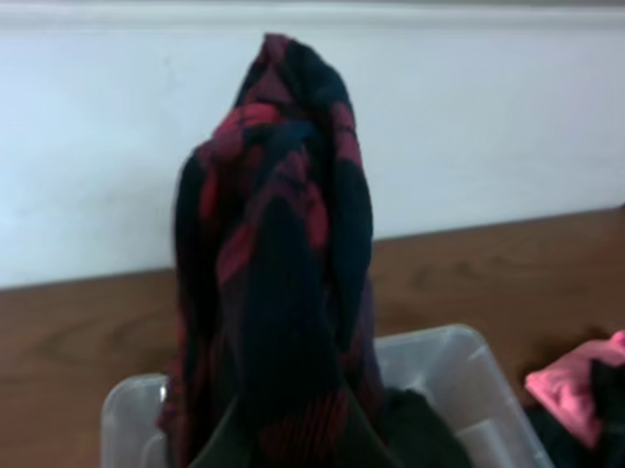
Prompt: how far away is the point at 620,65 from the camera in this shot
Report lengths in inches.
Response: 23.3

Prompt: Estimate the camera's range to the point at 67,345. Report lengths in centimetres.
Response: 51.8

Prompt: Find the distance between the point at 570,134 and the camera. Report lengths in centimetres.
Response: 67.8

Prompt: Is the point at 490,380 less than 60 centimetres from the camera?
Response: Yes.

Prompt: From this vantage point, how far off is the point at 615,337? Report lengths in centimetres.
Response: 63.7

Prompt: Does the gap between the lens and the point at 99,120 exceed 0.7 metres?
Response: No.

